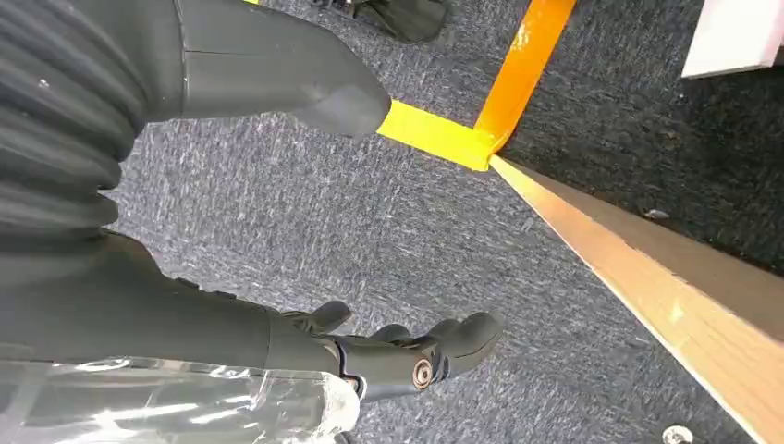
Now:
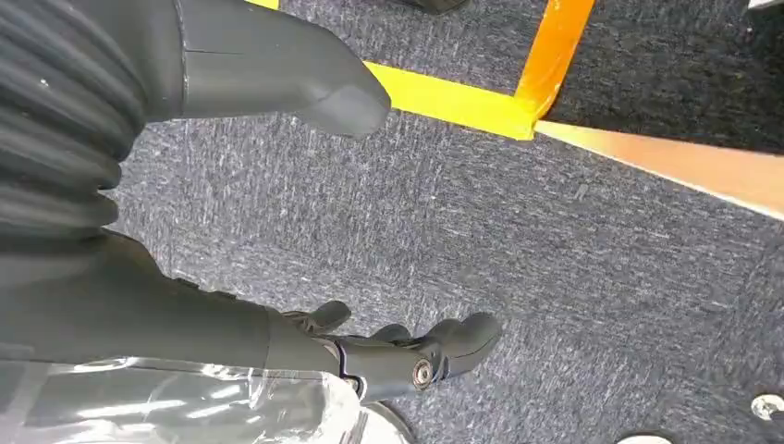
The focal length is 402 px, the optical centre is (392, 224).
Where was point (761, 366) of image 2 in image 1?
[673, 399]
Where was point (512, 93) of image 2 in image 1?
[472, 126]
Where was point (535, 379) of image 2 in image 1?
[472, 399]
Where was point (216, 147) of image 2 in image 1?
[178, 144]
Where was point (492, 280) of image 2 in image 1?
[439, 301]
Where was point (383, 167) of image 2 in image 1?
[343, 182]
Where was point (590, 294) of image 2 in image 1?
[528, 322]
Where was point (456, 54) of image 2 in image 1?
[423, 82]
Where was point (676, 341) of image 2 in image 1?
[602, 372]
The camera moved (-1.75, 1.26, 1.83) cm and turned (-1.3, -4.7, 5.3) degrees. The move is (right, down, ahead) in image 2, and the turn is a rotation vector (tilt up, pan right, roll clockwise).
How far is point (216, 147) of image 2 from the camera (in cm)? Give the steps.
Match in image 1: (178, 144)
Lens distortion: small
Without the rotation = (178, 144) rotated by (1.3, 4.7, -5.3) degrees = (211, 156)
Shift in y = 156 - 147 = 9 px, too small to triangulate
Estimated depth ≈ 69.4 cm
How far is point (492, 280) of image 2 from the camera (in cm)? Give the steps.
Match in image 1: (439, 301)
Lens distortion: small
Without the rotation = (439, 301) rotated by (1.3, 4.7, -5.3) degrees = (479, 286)
Shift in x = 479 - 492 = -13 px
Pixels from centre = 479 - 392 = 87 px
Depth = (focal length · move right - pixels from centre · move ahead) / shift = (402 · (-1.75) - 87 · 1.83) / (-13) = (-703.5 - 159.21) / (-13) = -862.71 / (-13) = 66.4 cm
